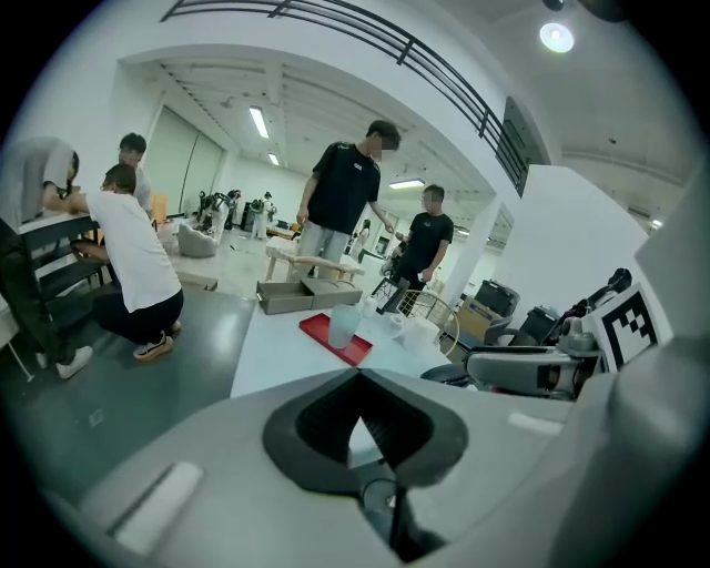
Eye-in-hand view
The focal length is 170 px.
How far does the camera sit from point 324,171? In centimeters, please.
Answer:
105.4 centimeters
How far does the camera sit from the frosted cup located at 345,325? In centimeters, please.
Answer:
39.3 centimeters
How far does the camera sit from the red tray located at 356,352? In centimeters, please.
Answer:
43.1 centimeters
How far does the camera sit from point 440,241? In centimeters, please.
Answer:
137.7 centimeters
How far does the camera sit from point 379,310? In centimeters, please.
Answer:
71.8 centimeters
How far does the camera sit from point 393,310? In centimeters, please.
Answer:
76.0 centimeters
